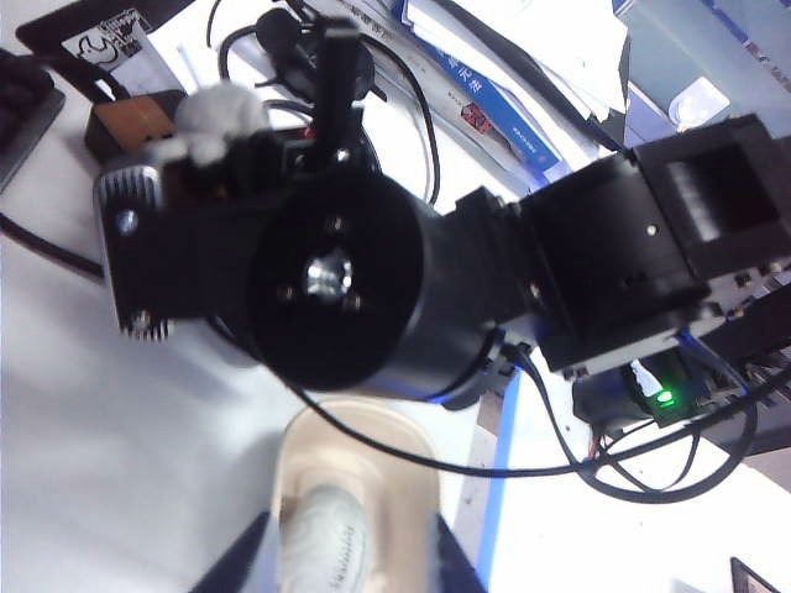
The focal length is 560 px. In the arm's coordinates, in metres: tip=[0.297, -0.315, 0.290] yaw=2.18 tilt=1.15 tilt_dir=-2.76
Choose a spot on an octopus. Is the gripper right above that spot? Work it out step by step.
Octopus: pixel (220, 110)
Spot straight below the gripper: below the image
Offset right in the image ≈ -0.040 m
Offset up in the image ≈ 0.240 m
Image right, in the arm's axes = (cos(yaw), sin(yaw)) = (cos(2.18), sin(2.18)) = (-0.572, 0.820)
Image up, in the arm's axes = (-sin(yaw), cos(yaw)) = (-0.820, -0.572)
Move = offset right × image right + offset up × image up = -0.040 × (-0.572, 0.820) + 0.240 × (-0.820, -0.572) = (-0.174, -0.170) m
Target = tip + move = (0.297, -0.315) + (-0.174, -0.170) = (0.123, -0.485) m
Length of the move = √((-0.174)² + (-0.170)²) = 0.243 m
Lined up (within 0.02 m)? 0.243 ≥ 0.02, so no
